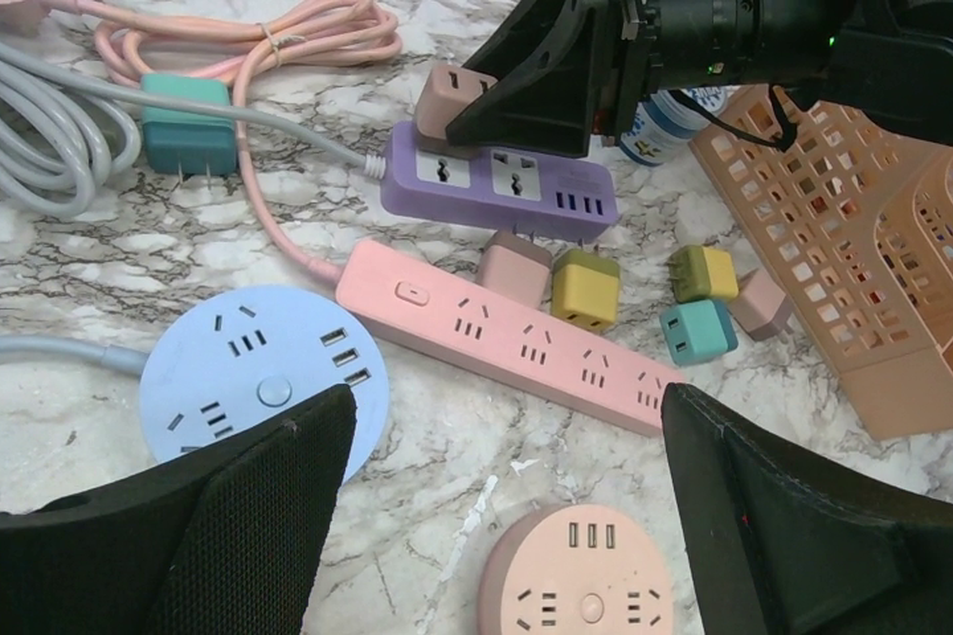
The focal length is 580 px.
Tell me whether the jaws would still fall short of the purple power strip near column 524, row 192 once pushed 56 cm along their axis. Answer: no
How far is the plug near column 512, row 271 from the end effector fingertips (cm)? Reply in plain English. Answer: Roughly 21.1 cm.
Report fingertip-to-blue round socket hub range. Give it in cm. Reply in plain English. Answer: About 17.4 cm straight-line.
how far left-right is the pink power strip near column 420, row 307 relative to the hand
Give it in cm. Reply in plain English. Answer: 5.5 cm left to line up with the pink power strip near column 420, row 307.
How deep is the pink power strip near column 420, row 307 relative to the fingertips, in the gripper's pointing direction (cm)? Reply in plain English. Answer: Estimated 12.9 cm.
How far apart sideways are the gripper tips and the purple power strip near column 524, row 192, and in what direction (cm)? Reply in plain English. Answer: It's 0.2 cm right.
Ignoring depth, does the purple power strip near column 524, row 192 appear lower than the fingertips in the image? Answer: No.
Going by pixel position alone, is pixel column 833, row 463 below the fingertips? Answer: Yes.
